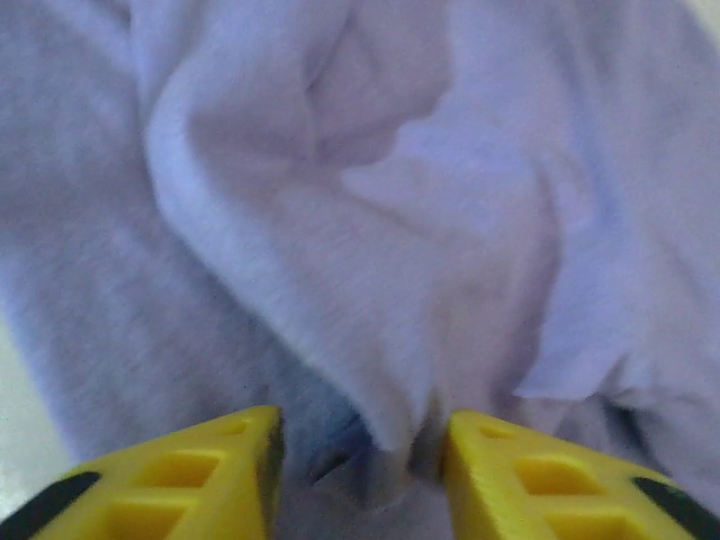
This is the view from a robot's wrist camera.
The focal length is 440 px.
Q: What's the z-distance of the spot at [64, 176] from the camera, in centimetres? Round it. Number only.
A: 10
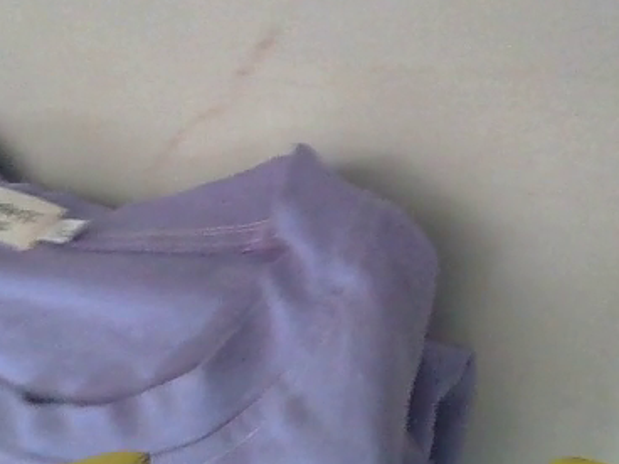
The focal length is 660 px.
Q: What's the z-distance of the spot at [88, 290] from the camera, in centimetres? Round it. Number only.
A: 17
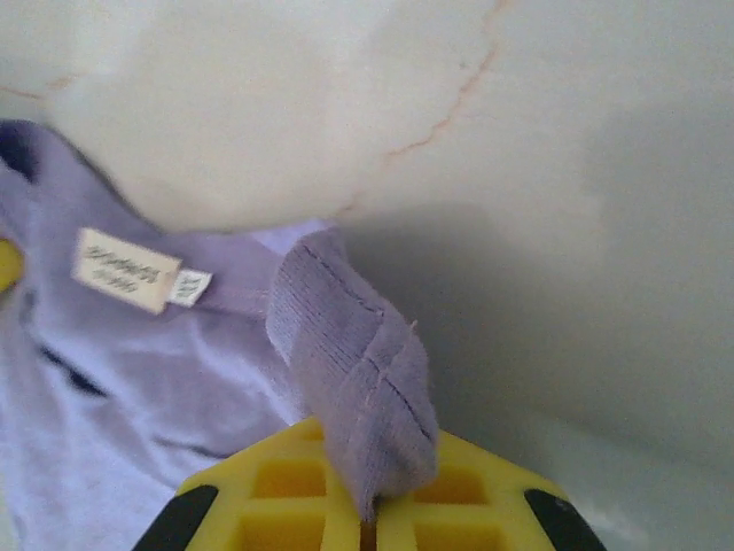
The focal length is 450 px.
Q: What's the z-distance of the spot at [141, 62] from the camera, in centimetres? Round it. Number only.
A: 14
